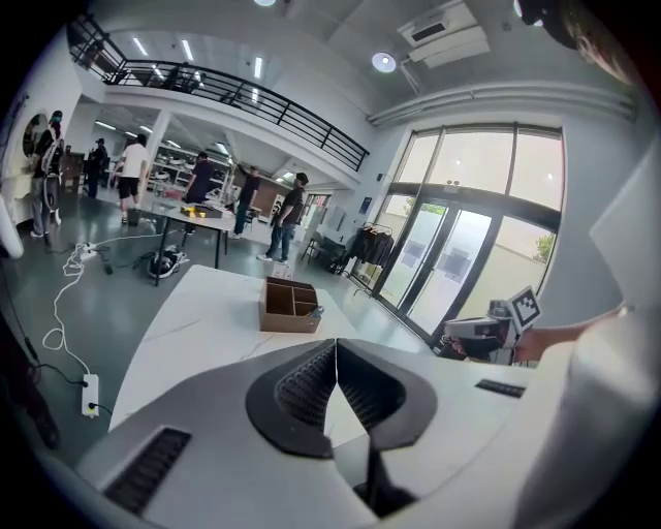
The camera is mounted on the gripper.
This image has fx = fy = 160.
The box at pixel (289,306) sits 535 millimetres from the camera.
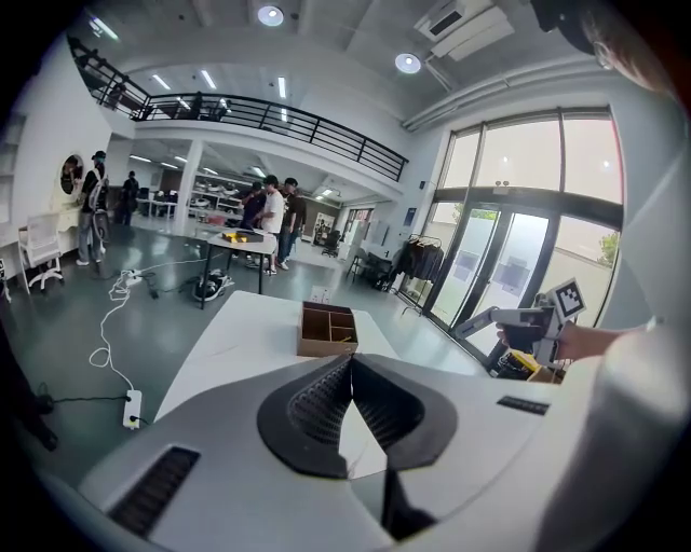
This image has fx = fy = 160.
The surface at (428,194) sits 3297 millimetres from the camera.
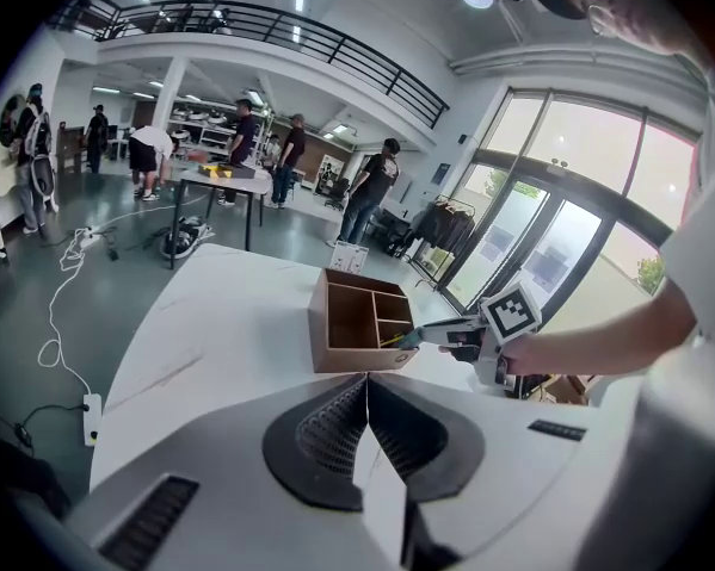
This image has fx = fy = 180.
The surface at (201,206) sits 1961 millimetres from the camera.
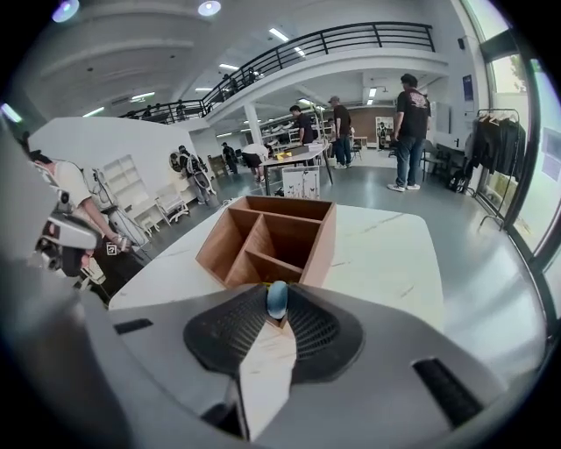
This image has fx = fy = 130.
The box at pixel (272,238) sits 224 millimetres from the camera.
